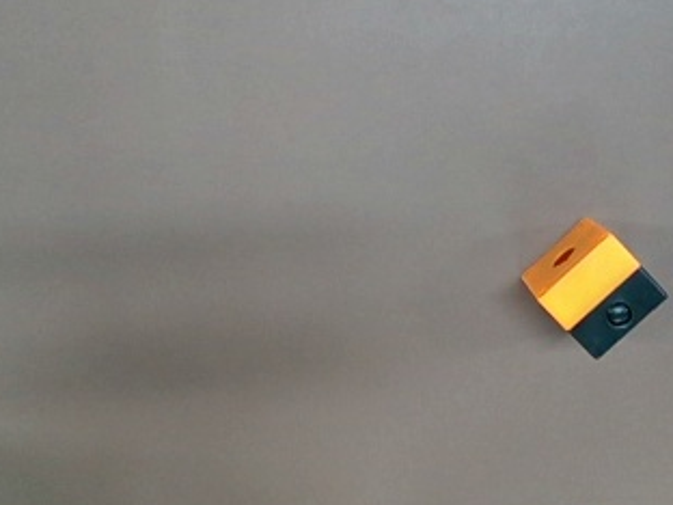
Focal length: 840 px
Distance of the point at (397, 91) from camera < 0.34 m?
no
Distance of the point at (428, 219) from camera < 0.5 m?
no
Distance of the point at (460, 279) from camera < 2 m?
yes
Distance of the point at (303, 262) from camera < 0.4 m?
no
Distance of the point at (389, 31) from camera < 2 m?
yes
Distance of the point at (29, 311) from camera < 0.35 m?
no
